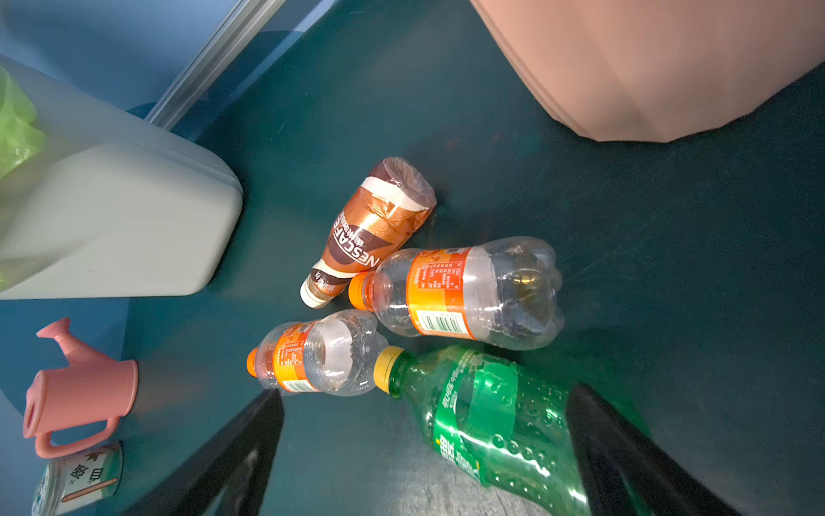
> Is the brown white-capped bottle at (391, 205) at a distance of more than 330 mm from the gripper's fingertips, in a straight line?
No.
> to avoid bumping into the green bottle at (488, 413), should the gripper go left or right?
left
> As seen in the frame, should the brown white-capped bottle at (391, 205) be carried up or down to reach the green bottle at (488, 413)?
down
